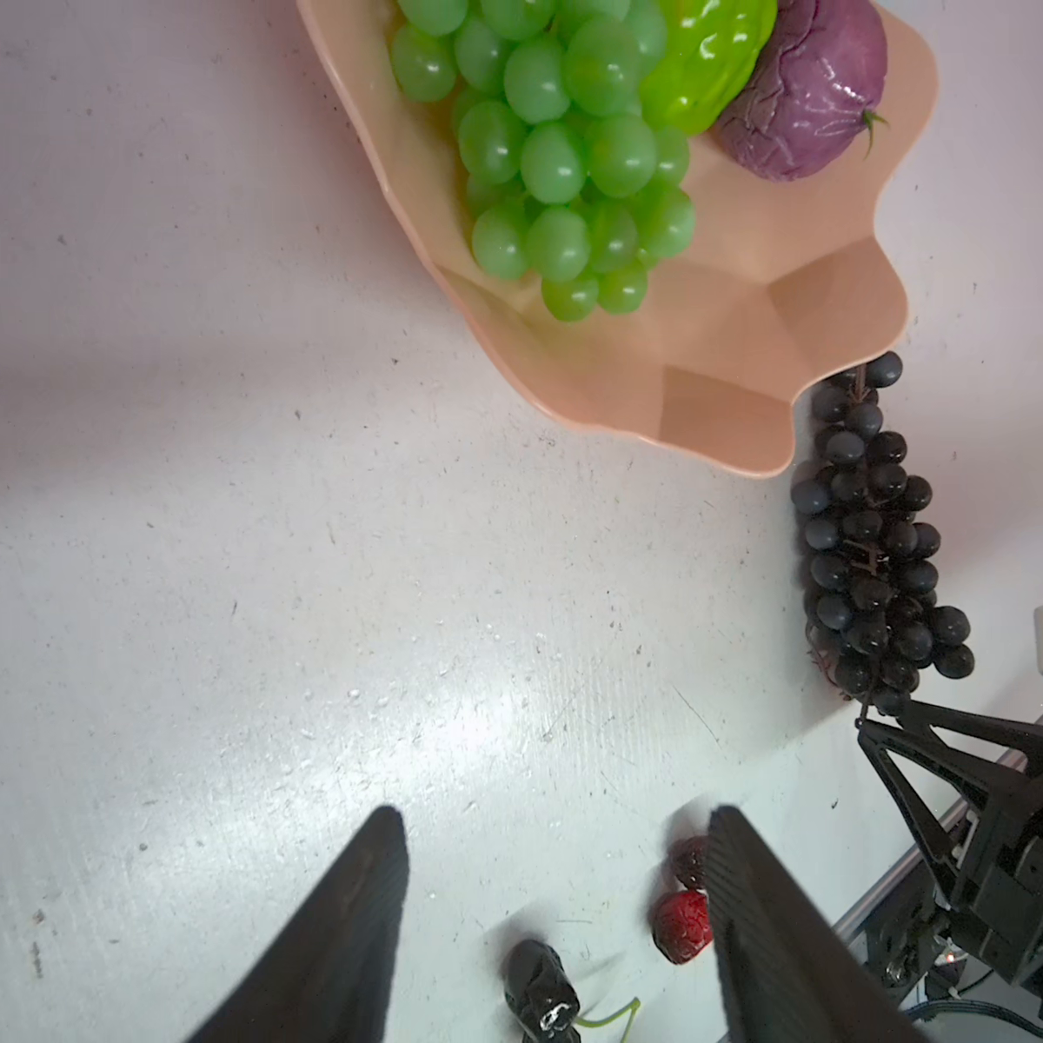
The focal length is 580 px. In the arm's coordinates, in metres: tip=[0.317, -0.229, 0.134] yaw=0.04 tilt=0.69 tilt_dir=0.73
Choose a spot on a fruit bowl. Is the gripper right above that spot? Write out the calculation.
Fruit bowl: pixel (779, 302)
Spot straight below the gripper: (350, 658)
Gap right in the image: about 0.171 m
Gap up in the image: about 0.127 m
Image right, in the arm's axes = (cos(yaw), sin(yaw)) = (cos(0.04), sin(0.04)) = (0.999, 0.040)
Image up, in the arm's axes = (-sin(yaw), cos(yaw)) = (-0.040, 0.999)
Move = gap right * image right + gap up * image up = 0.171 * (0.999, 0.040) + 0.127 * (-0.040, 0.999) = (0.166, 0.134) m
Target = tip + move = (0.317, -0.229) + (0.166, 0.134) = (0.483, -0.095) m
Length of the move = sqrt(0.166^2 + 0.134^2) = 0.213 m
Lined up (within 0.02 m)? 0.213 >= 0.02, so no
